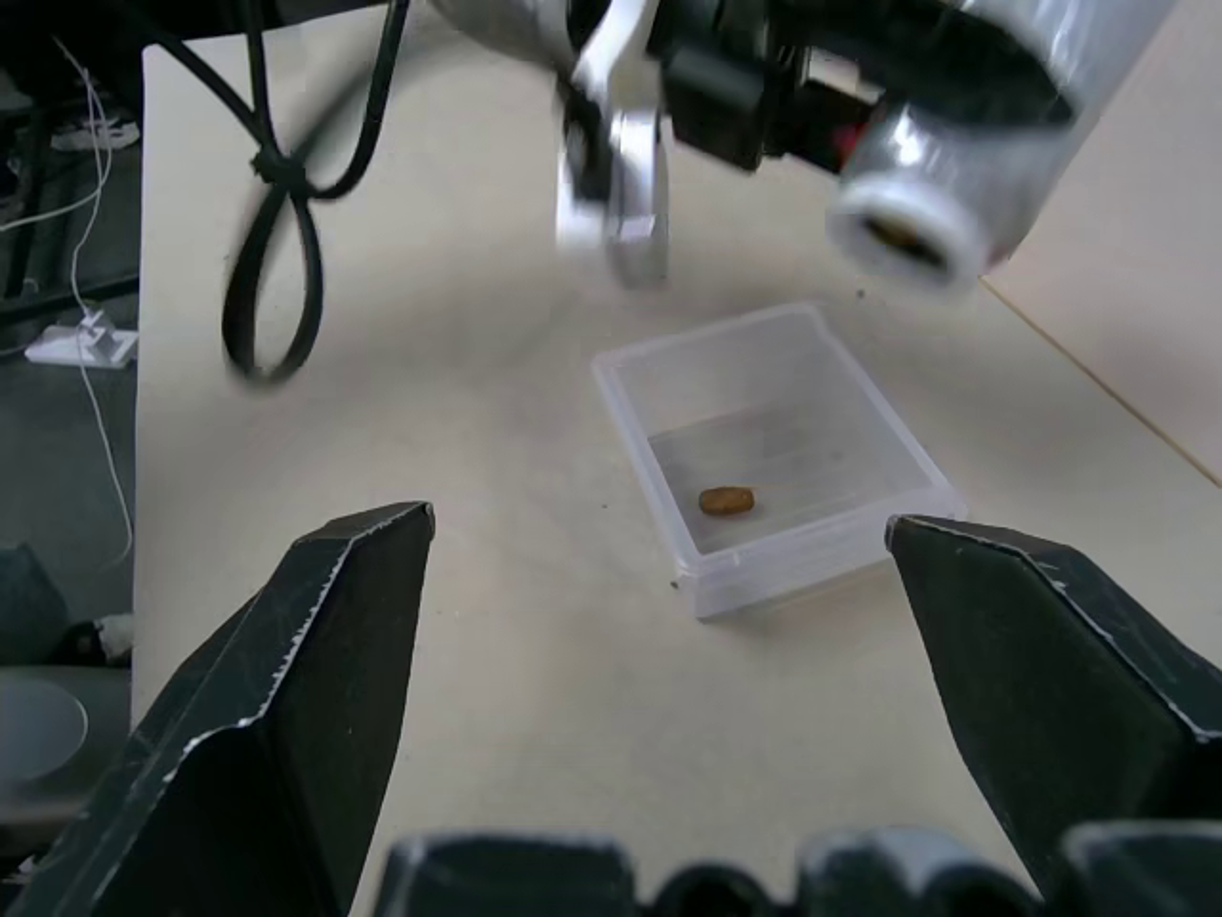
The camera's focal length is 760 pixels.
How wide do my fingers need to spread to hold the box at (757, 402)? Roughly is fine. Approx. 101 mm
